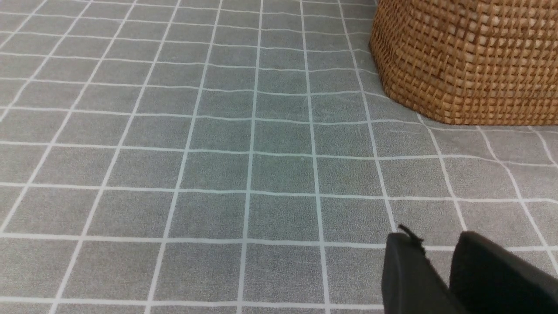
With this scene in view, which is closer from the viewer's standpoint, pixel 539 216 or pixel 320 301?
pixel 320 301

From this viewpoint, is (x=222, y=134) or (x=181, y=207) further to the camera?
(x=222, y=134)

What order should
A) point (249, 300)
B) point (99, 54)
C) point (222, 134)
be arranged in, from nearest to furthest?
point (249, 300) → point (222, 134) → point (99, 54)

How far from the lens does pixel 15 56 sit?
36.5cm

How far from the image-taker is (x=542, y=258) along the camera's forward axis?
9.73 inches

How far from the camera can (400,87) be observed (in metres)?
0.343

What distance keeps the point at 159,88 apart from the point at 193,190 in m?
0.124

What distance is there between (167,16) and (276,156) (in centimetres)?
24.5

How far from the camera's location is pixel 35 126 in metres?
0.301

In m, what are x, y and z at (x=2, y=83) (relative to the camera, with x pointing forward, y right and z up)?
(0.335, -0.237, 0.066)

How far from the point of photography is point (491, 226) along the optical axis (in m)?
0.262

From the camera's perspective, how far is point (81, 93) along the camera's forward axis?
333 mm

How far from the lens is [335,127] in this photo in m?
0.324

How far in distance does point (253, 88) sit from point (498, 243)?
0.226 meters

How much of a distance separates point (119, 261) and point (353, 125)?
20.3 centimetres

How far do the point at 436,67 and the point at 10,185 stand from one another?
0.319m

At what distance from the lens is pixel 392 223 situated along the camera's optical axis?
25.9cm

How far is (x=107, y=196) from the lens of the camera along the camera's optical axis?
260mm

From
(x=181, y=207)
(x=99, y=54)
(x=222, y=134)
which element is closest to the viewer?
(x=181, y=207)

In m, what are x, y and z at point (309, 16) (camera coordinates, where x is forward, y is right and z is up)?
(0.460, 0.032, 0.169)

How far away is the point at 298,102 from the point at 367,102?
0.062 m

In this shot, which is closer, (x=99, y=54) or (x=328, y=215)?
(x=328, y=215)

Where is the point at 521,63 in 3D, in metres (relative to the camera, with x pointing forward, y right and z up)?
(0.296, 0.180, 0.074)
